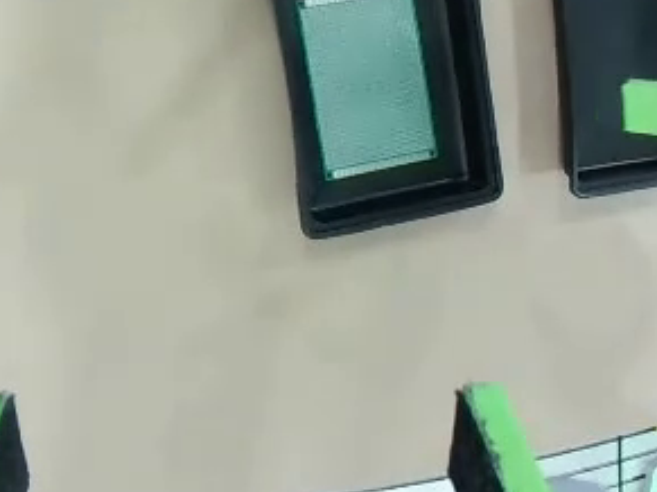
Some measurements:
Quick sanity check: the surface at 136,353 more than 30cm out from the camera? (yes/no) yes
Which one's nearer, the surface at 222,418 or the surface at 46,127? The surface at 46,127 is closest.
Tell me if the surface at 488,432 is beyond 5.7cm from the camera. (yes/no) yes
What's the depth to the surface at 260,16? Looks like 49.9cm.
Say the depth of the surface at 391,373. It's 57.8cm away.
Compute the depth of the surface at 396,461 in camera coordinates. 59.7cm from the camera.
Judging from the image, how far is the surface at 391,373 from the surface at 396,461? ~7.3cm
